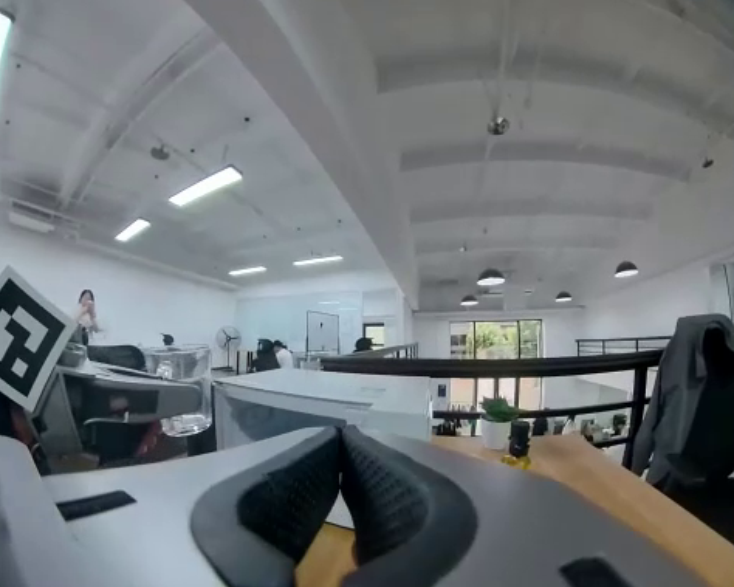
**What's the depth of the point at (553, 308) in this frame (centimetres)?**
It's 659.9cm away.

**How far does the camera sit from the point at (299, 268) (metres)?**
6.651m or so.

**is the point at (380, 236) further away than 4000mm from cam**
no

